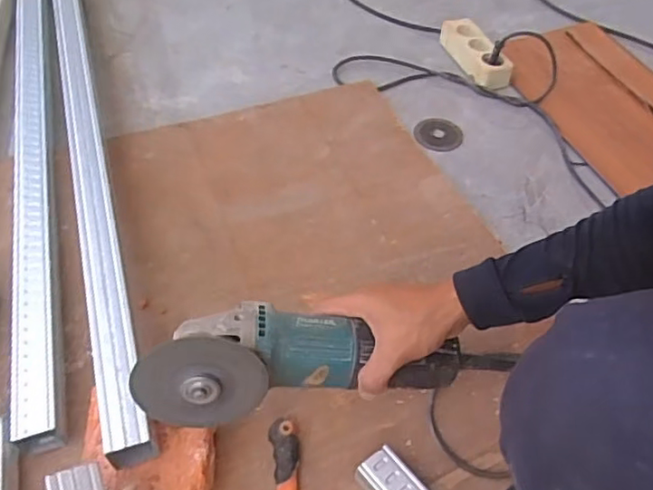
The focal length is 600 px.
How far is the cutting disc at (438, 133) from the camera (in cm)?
91.3
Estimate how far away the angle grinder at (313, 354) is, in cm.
51.2
